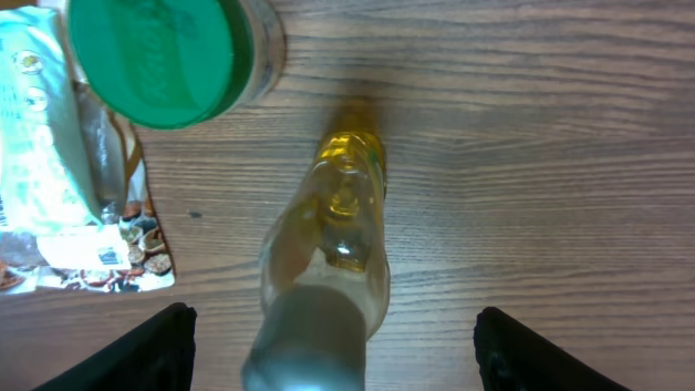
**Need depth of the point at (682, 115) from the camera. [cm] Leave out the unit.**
20.6

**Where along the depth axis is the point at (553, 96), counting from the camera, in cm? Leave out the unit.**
20.8

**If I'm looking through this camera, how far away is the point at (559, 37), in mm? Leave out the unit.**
196

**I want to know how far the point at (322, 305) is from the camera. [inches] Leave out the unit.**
3.7

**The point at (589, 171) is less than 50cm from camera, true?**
yes

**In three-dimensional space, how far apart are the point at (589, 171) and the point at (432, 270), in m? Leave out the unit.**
0.119

